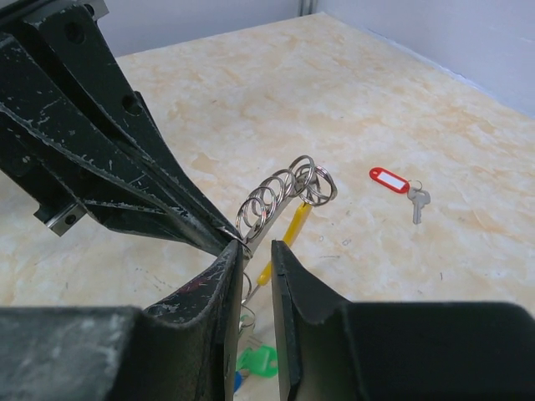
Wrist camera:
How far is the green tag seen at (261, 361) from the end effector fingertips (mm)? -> ~138 millimetres.
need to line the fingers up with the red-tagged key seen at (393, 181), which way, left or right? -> Right.
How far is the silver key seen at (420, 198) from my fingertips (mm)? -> ~281 millimetres.
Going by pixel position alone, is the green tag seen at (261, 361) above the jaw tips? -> No.
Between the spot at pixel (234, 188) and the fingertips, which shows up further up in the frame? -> The spot at pixel (234, 188).
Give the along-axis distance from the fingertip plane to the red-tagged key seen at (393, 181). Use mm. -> ~181 millimetres.
